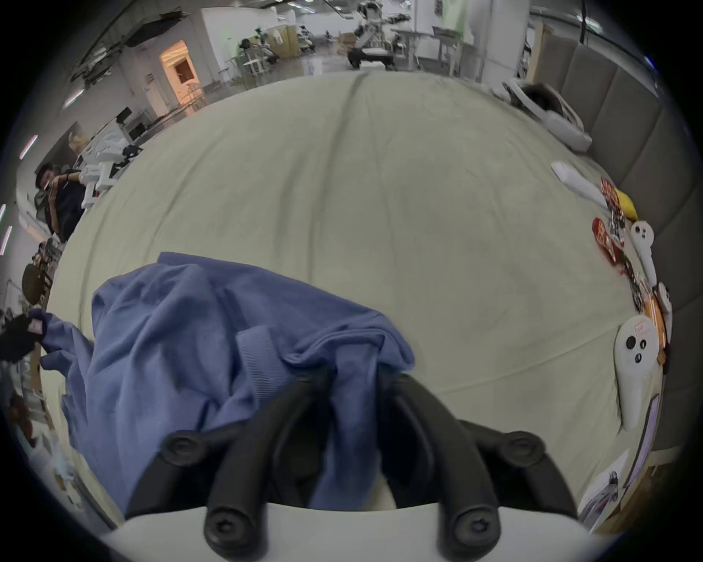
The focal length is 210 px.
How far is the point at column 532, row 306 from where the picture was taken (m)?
Estimated at 0.110 m.
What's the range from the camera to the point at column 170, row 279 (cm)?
12.7 cm.
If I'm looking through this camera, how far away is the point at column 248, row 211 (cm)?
Its depth is about 15.6 cm.
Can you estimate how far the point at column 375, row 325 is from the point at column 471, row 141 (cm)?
25.1 cm or so.
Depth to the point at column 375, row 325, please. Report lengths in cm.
11.4 cm from the camera.
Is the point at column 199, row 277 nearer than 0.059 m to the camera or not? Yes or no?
No.
